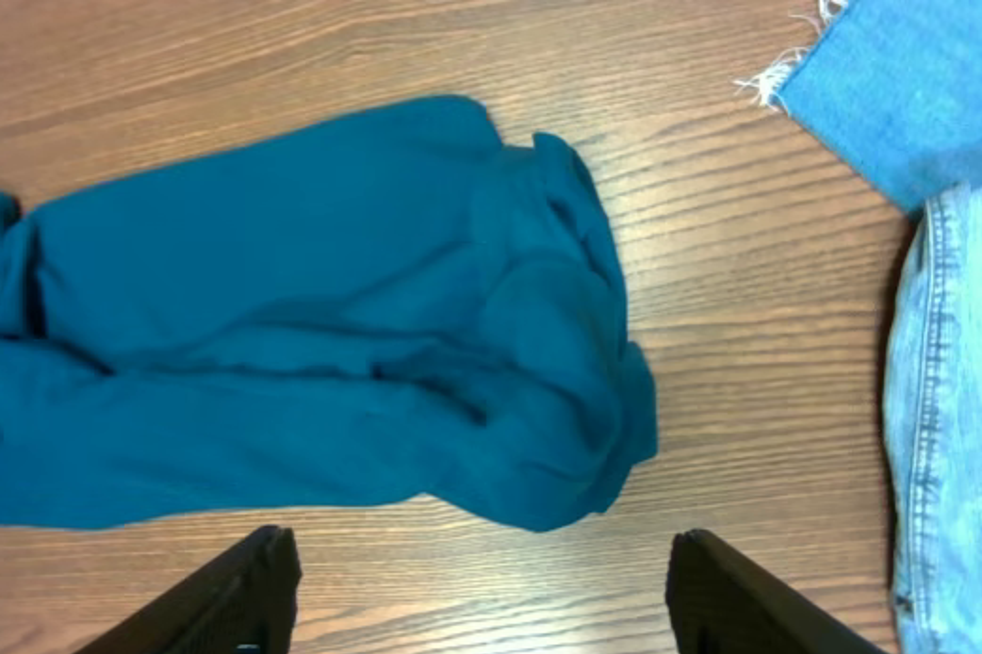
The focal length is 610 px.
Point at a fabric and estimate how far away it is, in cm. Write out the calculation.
Location: (300, 321)
Edge pixels: (269, 142), (269, 506)
Size in the image = 506 - 142 = 364 px
True size ≈ 24.2 cm
Depth = focal length * true size / size in the image = 610 * 24.2 / 364 = 40.6 cm
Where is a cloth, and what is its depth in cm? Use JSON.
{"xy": [935, 87], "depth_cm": 33.7}
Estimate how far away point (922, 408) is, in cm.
32.1
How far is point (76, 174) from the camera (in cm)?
44.0
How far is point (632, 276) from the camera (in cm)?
37.4
